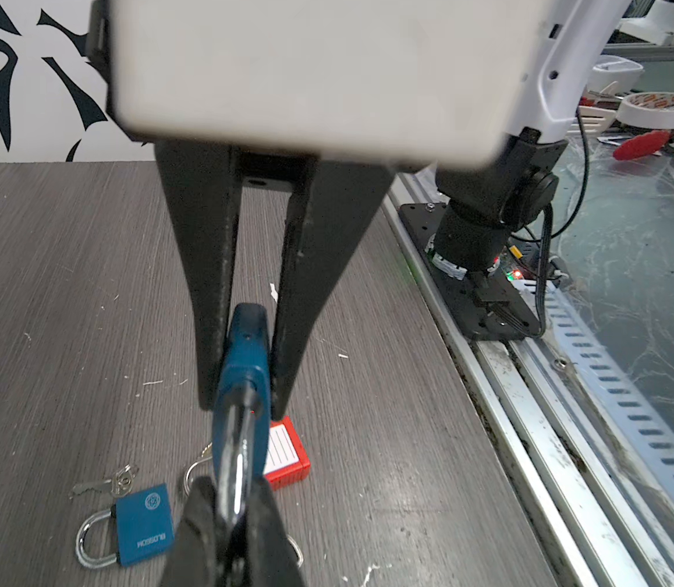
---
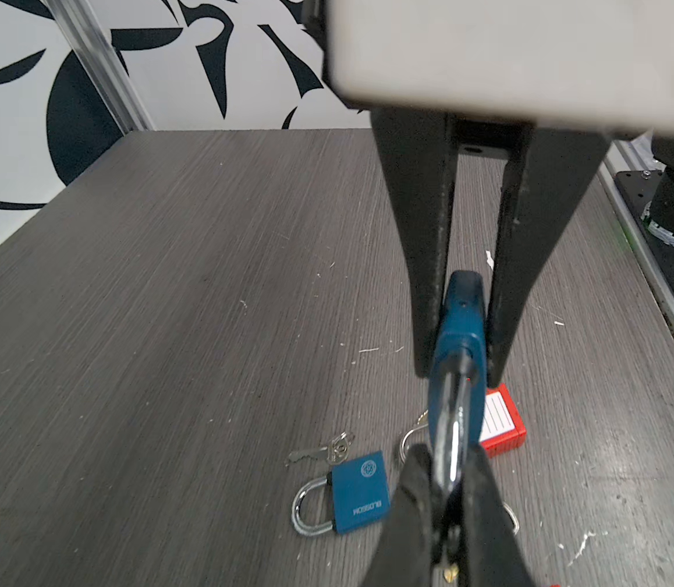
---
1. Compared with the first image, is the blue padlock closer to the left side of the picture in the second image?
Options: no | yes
no
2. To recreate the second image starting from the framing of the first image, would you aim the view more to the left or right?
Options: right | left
left
